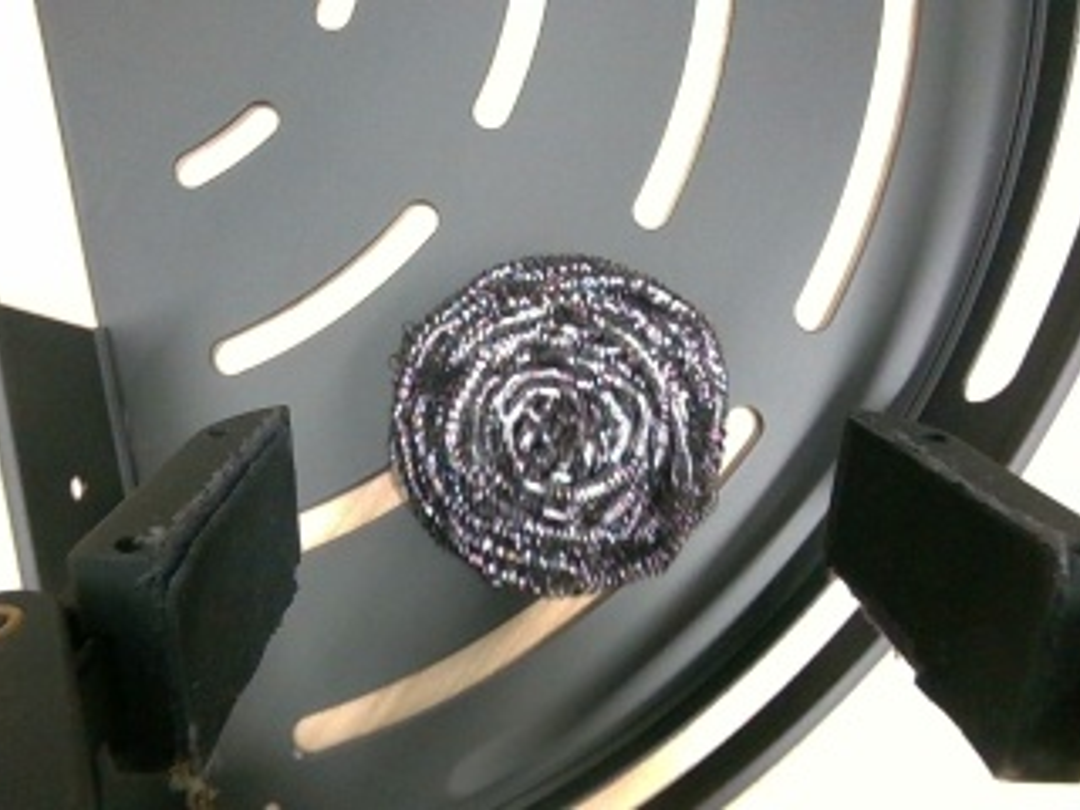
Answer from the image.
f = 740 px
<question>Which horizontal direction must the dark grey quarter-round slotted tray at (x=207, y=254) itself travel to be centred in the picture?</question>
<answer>Right.</answer>
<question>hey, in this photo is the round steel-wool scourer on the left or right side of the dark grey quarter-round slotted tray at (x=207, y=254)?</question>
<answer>Right.</answer>
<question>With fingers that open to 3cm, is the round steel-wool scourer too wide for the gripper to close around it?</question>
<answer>Yes.</answer>
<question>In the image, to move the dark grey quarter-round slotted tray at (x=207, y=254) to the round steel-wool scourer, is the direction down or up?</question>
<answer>Down.</answer>
